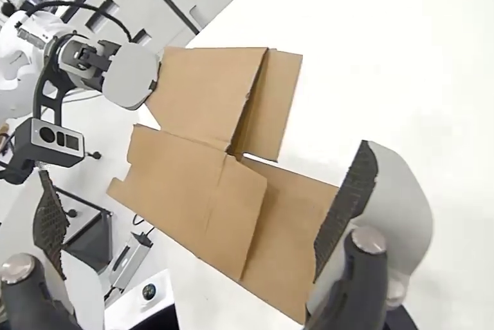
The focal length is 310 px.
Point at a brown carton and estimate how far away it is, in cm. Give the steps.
Location: (249, 217)
Opposite edges: (203, 260), (288, 54)
Size in the image = √((288 - 203)² + (260 - 54)²) = 223 px
Real size ≈ 15.1 cm
Depth = focal length · real size / size in the image = 310 · 15.1 / 223 = 21.0 cm
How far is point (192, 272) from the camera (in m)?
0.41
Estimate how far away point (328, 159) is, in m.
0.36
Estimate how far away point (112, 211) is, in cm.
186.4
